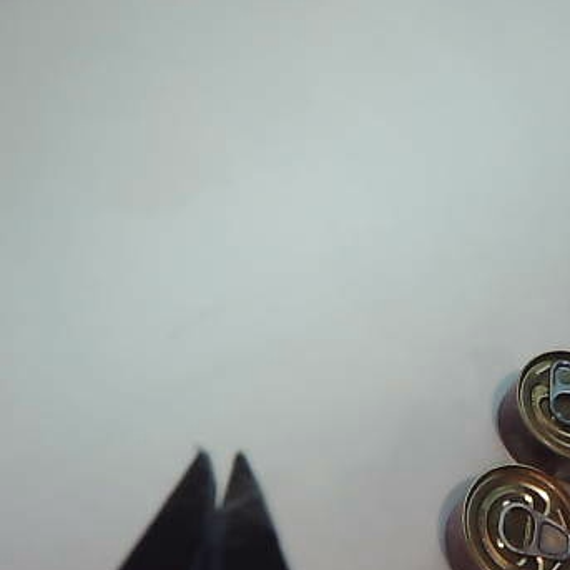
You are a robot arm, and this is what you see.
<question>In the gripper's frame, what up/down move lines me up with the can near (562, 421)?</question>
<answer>Go 7.6 in down.</answer>
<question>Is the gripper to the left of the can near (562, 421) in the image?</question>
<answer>Yep.</answer>
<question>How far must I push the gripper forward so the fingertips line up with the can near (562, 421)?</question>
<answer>About 7.7 in, forward only.</answer>
